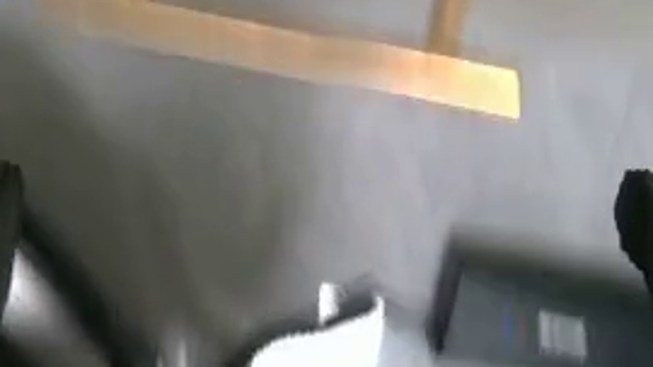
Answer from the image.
- Depth to the spot at pixel <339, 196>, please. In cm, please.
= 74.7
- How far does the camera sit from the spot at pixel <511, 232>? In cm, please.
= 76.1
- I need to know if the spot at pixel <218, 160> is closer than 200 centimetres to the camera.
= yes
- depth from camera for the spot at pixel <134, 150>
In cm, please.
= 73.0
